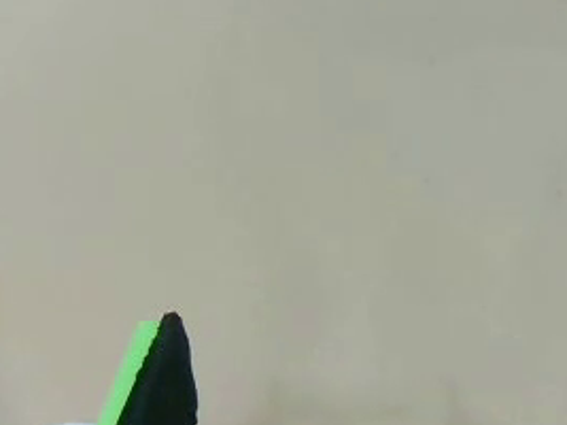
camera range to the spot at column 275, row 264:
0.48 metres
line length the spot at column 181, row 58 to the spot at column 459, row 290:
0.24 metres
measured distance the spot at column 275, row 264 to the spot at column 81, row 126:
0.16 metres
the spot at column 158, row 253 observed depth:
0.49 metres
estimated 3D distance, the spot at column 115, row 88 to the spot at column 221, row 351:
0.19 metres
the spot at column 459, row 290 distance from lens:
0.47 metres
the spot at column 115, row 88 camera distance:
0.52 metres
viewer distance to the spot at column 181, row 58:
0.52 metres
